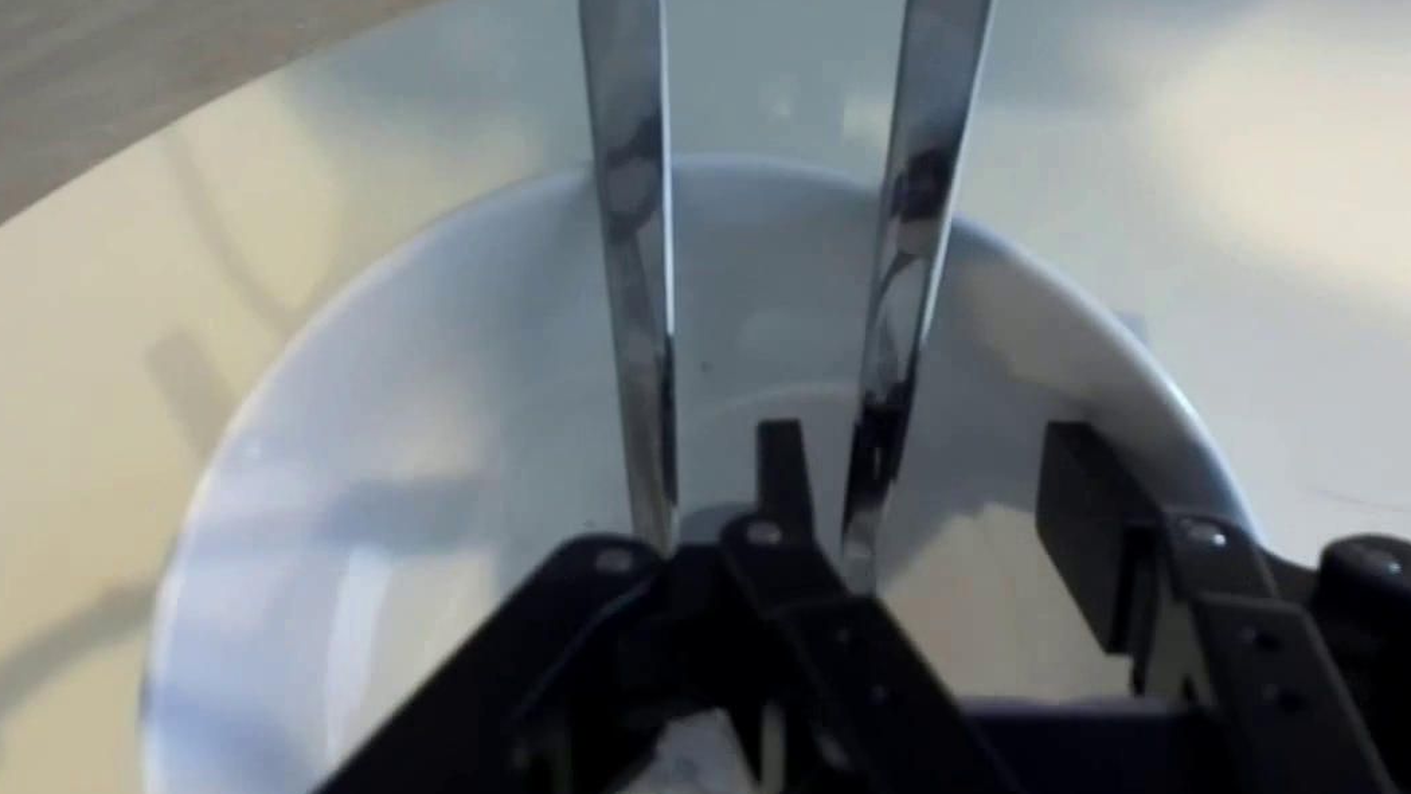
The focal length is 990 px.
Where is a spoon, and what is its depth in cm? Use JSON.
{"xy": [640, 250], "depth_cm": 15.1}
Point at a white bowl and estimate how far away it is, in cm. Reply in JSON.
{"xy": [292, 468], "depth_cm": 15.5}
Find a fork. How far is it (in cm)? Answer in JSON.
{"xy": [914, 212], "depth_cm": 14.0}
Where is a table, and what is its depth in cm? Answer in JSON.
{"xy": [50, 333], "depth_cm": 22.4}
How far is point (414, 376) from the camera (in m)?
0.16
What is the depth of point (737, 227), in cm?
16.4
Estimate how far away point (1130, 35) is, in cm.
20.3
